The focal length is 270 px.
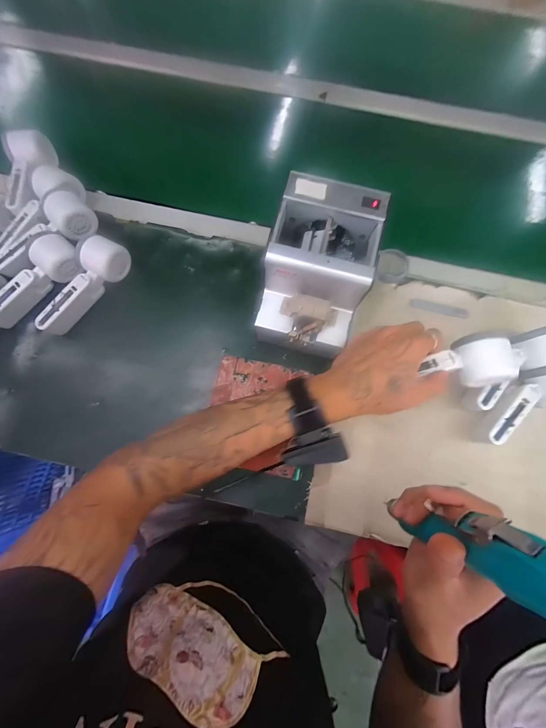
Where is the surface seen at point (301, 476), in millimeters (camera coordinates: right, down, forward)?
(40, 160, 385)

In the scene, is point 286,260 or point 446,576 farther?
point 286,260

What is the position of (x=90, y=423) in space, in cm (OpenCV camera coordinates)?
(-26.5, 8.6, 39.4)

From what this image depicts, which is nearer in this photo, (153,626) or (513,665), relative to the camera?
(153,626)

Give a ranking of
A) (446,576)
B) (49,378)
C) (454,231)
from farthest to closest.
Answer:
(454,231) → (49,378) → (446,576)

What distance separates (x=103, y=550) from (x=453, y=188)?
72.7 centimetres

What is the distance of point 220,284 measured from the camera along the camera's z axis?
0.450 m

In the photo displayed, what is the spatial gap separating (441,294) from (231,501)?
46.2cm

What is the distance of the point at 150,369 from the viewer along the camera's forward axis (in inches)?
16.70

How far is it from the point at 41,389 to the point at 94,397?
0.078m

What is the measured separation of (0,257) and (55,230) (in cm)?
8.7

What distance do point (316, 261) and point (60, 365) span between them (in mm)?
399

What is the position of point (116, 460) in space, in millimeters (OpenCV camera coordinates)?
(-154, 95, 267)

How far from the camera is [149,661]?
202 millimetres

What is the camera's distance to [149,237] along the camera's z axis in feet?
1.473

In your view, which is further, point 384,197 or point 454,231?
point 454,231

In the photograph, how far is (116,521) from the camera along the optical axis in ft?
0.754

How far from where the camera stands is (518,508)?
14.95 inches

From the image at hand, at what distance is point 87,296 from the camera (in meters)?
0.413

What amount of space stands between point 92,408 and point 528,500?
0.635 metres

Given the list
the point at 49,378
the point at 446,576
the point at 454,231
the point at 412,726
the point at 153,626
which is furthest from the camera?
the point at 454,231

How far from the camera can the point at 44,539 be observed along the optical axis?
8.19 inches

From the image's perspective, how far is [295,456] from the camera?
29.9cm
